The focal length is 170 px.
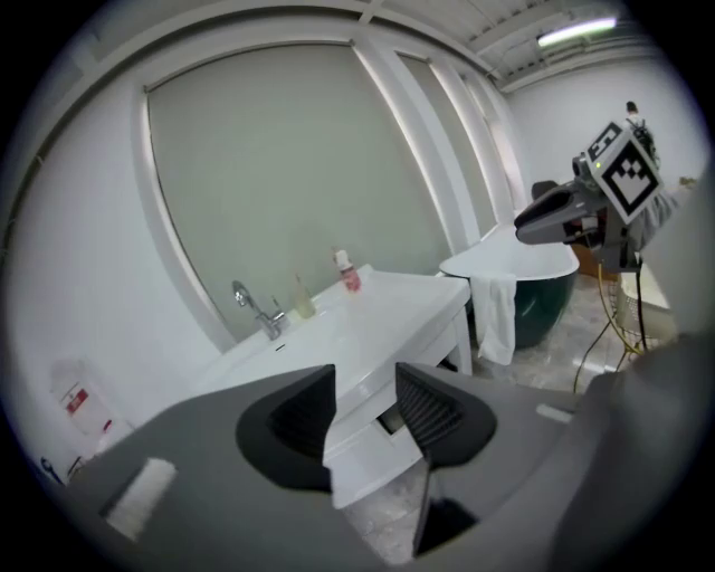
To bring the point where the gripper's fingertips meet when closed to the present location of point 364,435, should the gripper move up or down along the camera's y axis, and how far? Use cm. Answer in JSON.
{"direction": "down", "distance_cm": 31.2}

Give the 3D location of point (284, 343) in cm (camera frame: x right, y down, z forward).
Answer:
(-26.5, 21.2, 54.0)

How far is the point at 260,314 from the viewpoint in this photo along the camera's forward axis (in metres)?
0.547

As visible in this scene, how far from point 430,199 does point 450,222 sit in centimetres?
22.8

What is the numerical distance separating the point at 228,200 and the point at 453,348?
103.0 cm

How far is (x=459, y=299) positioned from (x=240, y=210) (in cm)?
91.4

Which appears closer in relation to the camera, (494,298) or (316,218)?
(494,298)

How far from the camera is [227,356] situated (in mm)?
537

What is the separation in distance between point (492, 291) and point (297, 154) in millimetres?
1056

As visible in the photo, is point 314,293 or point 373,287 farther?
point 314,293

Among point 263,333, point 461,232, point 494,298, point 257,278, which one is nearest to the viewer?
point 494,298

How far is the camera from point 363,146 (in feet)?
2.780

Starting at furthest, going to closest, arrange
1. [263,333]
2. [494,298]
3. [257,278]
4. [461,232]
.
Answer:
[461,232] → [257,278] → [263,333] → [494,298]

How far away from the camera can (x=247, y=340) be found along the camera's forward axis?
22.95 inches

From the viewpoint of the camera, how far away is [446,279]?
0.422 m

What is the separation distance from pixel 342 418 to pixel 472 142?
2327 mm

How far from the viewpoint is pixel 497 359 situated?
21.84 inches

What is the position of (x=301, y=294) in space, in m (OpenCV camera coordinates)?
(-0.221, 0.042, 0.608)

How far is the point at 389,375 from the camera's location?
0.285 metres

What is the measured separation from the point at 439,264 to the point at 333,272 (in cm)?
82.2

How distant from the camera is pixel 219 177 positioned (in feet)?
1.875

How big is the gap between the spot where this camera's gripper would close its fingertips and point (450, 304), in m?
0.294

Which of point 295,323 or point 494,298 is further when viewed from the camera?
point 295,323

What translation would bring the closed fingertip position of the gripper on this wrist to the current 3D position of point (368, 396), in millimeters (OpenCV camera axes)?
(7, 155, 165)

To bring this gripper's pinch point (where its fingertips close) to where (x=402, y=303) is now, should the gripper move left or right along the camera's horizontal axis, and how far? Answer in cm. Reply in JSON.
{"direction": "right", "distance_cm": 10.8}

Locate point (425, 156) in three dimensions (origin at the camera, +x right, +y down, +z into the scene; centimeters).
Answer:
(45.4, -88.5, 97.0)

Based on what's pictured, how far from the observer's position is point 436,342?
1.106 feet
